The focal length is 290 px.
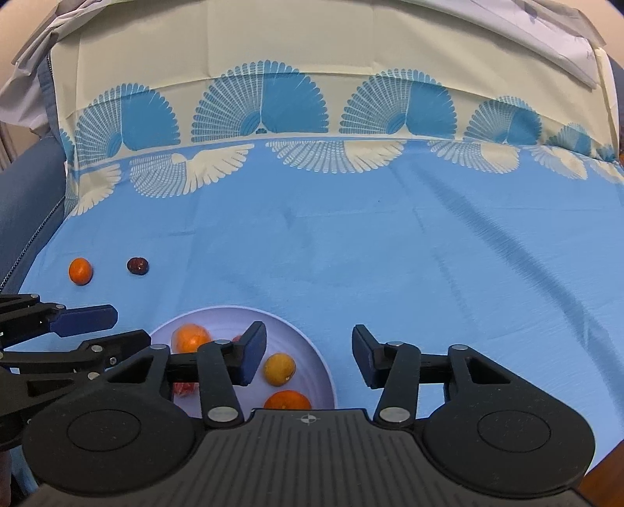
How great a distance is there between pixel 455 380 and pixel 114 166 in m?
0.683

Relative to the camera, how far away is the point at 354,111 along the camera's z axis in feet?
1.737

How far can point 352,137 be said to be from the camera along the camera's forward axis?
1.794 ft

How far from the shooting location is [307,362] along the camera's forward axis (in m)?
0.233

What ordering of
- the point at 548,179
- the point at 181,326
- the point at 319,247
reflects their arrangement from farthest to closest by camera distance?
the point at 548,179 → the point at 319,247 → the point at 181,326

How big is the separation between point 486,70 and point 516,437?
0.731 meters

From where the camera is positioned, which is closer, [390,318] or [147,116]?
[390,318]

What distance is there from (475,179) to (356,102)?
0.274 meters

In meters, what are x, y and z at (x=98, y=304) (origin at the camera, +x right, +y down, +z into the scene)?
(-0.274, 0.056, 0.304)

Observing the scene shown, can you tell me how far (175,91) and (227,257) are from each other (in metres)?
0.381

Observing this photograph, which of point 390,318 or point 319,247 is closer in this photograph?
point 390,318

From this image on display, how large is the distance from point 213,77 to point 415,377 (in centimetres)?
58.3

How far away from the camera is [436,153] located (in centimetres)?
50.9

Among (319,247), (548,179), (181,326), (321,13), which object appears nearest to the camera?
(181,326)

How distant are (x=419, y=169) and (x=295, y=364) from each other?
39.5cm

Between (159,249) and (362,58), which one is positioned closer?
(159,249)

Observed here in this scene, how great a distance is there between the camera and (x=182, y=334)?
23.6 cm

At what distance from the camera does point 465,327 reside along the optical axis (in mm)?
258

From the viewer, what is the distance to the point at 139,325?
0.284 meters

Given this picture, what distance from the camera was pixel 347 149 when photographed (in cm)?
51.5

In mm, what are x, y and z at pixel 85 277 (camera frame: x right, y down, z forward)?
(-311, 22, 318)

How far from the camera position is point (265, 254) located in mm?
350

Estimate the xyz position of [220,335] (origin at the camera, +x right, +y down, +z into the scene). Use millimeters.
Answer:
(-84, 70, 263)
